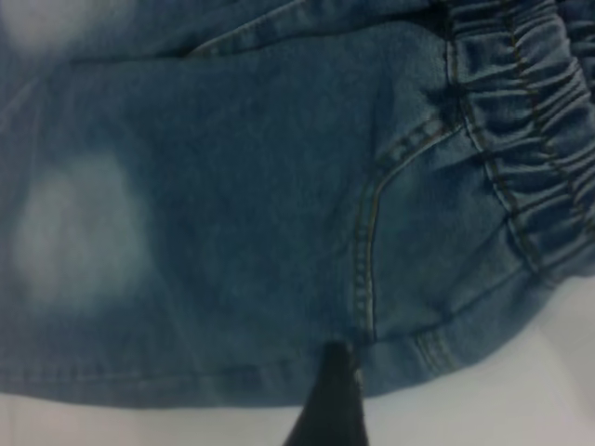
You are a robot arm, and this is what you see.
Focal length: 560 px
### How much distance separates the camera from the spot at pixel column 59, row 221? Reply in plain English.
Depth: 42 centimetres.

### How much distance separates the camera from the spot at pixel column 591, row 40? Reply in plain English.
Depth: 23 centimetres.

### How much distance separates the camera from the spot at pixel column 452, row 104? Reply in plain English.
Depth: 26 centimetres.

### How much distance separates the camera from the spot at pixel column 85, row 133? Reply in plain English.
Depth: 39 centimetres.

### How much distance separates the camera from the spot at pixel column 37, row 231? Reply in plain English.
Depth: 43 centimetres.

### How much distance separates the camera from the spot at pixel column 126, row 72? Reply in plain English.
Depth: 37 centimetres.

